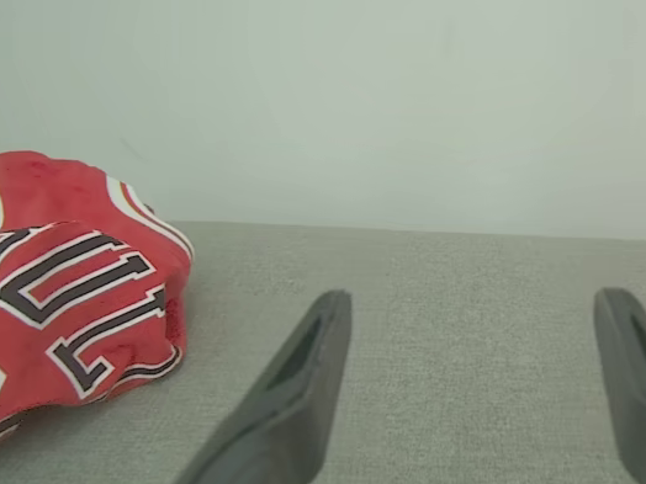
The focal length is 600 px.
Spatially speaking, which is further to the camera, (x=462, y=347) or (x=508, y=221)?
(x=508, y=221)

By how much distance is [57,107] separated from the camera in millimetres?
677

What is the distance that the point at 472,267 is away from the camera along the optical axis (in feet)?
1.306

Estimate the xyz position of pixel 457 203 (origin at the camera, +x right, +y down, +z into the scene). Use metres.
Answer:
(0.144, -0.042, 0.624)

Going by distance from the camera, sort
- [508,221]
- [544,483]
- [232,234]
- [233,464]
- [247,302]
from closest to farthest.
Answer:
[233,464], [544,483], [247,302], [232,234], [508,221]

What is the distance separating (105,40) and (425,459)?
547mm

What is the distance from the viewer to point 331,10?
58.3 centimetres

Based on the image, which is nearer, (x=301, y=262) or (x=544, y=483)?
(x=544, y=483)

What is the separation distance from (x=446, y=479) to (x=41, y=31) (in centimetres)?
60.1

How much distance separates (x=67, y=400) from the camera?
27.4 centimetres

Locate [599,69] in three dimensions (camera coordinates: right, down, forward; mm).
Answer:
(266, -171, 543)

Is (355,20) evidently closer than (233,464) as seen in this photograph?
No

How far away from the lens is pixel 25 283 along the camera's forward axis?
0.896 ft

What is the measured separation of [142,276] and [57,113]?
0.444 meters

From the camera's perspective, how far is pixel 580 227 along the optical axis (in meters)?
0.603

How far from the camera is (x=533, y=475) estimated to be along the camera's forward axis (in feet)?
0.746

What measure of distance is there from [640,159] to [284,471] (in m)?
0.596

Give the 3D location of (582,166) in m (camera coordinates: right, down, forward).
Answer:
(0.267, -0.081, 0.580)

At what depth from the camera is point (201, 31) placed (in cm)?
61.7

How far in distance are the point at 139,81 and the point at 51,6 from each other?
100 millimetres

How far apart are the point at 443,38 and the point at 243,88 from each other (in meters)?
0.203

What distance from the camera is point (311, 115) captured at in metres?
0.624

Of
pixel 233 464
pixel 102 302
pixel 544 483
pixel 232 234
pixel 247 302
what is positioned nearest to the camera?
pixel 233 464
